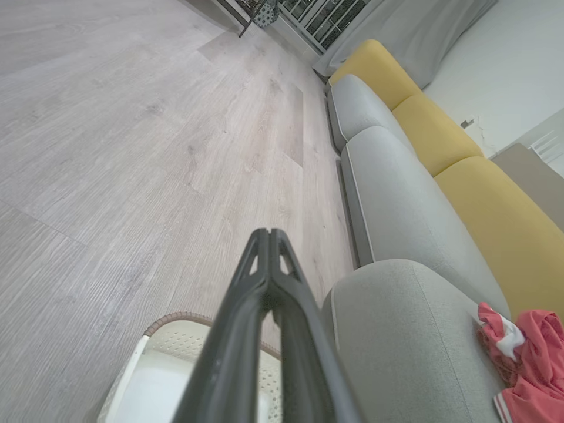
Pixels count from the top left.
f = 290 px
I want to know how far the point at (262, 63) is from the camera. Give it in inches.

Approximately 79.2 in.

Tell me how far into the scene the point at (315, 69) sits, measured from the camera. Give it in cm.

Approximately 321.2 cm.

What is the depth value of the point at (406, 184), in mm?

Approximately 1228 mm.

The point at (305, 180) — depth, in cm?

Approximately 135.6 cm.

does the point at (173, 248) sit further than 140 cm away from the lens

Nope.

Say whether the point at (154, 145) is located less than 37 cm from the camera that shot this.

Nope.

